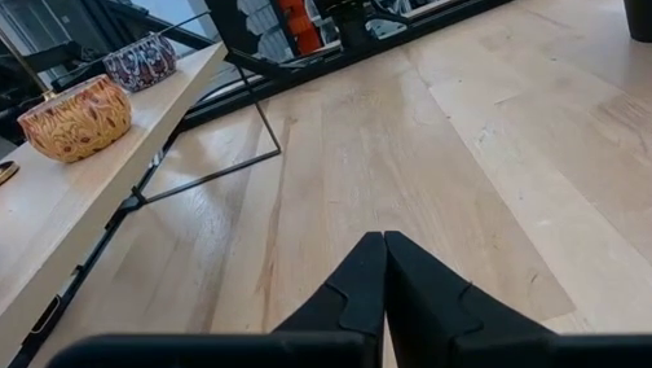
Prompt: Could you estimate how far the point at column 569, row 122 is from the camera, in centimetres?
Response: That's 34.4 cm.

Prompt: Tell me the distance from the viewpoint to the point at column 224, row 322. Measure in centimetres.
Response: Roughly 31.7 cm from the viewpoint.

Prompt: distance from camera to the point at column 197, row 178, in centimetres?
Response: The camera is 57.6 cm from the point at column 197, row 178.

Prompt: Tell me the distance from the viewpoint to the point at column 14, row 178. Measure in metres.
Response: Somewhere near 0.297 m.

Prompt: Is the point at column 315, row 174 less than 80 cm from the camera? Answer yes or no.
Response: yes

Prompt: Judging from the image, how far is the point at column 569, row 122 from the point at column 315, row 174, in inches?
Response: roughly 9.6 in

